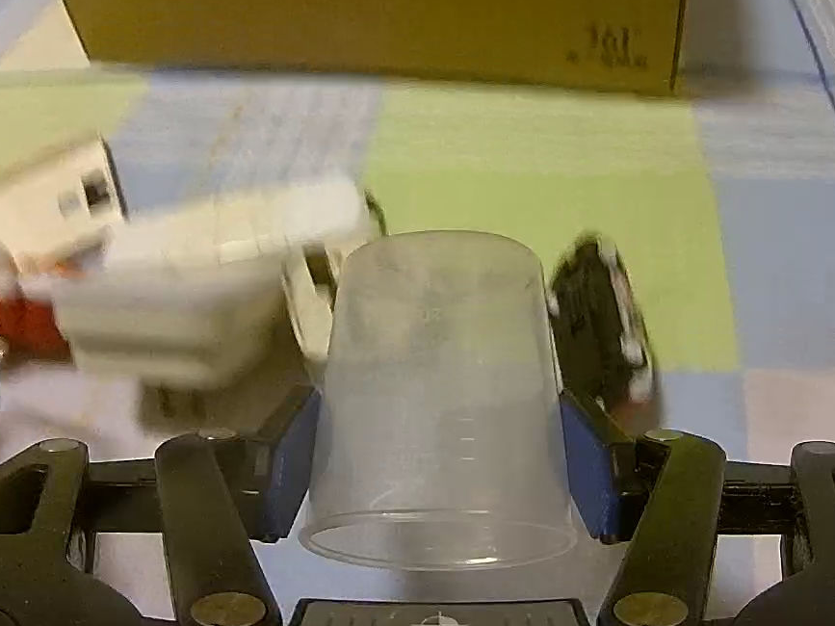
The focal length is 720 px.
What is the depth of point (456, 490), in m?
0.110
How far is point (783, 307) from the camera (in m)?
0.238
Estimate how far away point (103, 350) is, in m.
0.202
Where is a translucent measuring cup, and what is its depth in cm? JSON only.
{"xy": [437, 470], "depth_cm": 11.3}
